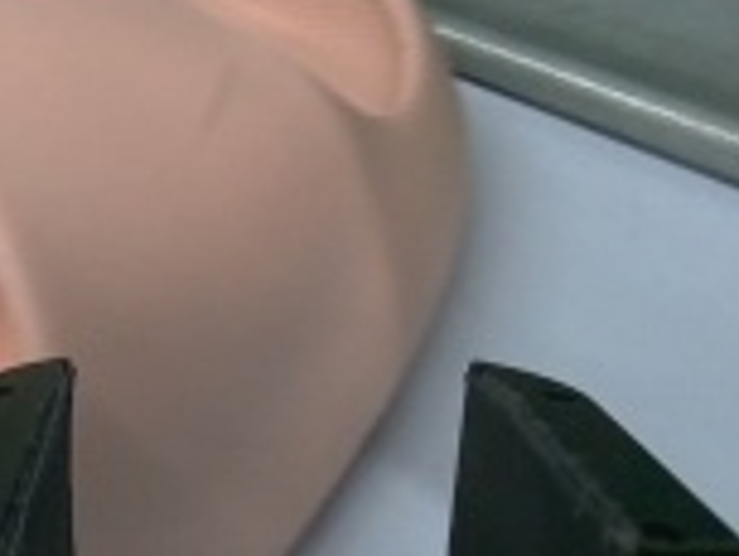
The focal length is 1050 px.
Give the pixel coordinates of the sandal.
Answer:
[84, 292]

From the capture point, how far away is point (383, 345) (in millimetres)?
173

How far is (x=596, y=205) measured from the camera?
0.720 feet

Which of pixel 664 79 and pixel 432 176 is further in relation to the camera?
pixel 664 79

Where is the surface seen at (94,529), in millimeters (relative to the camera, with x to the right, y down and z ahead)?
(-32, 29, 116)

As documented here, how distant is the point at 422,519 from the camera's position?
171 mm

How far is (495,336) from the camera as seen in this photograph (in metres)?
0.197

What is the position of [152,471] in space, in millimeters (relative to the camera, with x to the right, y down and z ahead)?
(-27, 24, 126)

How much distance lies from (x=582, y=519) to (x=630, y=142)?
165mm

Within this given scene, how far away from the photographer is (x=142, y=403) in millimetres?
122

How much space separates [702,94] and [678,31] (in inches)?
0.86

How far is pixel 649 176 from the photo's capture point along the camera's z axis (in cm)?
22.5

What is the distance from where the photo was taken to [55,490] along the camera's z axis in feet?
0.272

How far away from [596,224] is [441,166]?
0.038 meters

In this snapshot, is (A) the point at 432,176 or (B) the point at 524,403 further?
(A) the point at 432,176

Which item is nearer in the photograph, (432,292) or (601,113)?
(432,292)

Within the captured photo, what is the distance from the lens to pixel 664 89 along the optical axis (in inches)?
9.43
